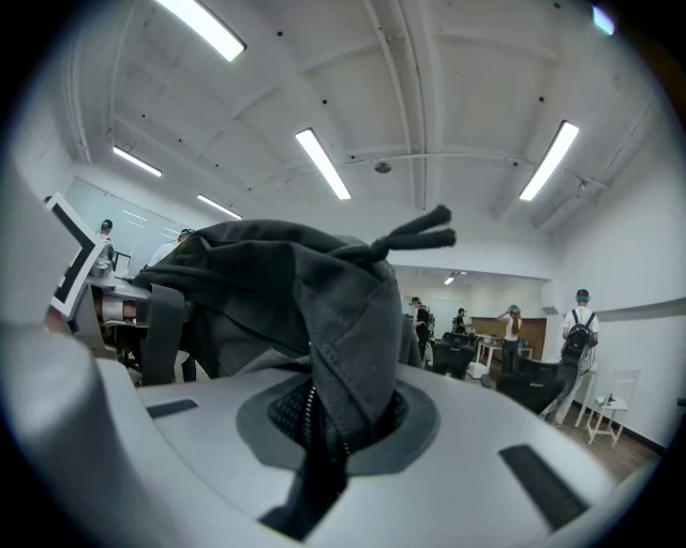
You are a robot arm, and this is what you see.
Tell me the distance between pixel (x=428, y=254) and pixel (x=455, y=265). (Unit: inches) 22.4 inches.
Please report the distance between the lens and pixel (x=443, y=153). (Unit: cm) 146.1 centimeters.
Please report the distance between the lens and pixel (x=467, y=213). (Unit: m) 2.834 meters.
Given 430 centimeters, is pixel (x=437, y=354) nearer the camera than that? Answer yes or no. Yes.
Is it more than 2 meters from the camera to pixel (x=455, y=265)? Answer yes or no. Yes.
